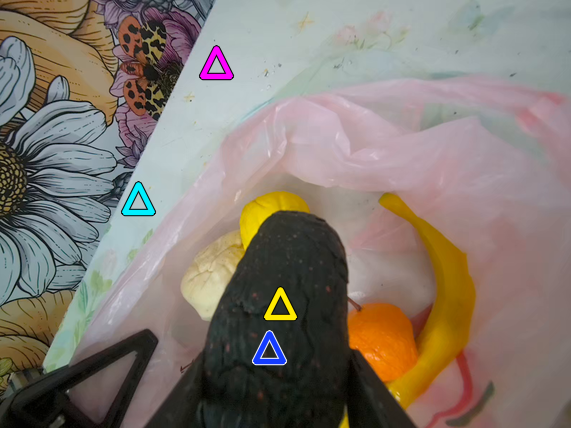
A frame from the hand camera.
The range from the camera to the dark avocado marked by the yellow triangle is 74 mm.
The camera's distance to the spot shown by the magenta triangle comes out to 385 mm.
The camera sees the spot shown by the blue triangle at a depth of 68 mm.
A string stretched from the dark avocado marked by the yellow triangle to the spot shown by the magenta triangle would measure 410 mm.
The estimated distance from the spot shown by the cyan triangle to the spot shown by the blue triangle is 377 mm.
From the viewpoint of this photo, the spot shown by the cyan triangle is 367 mm away.
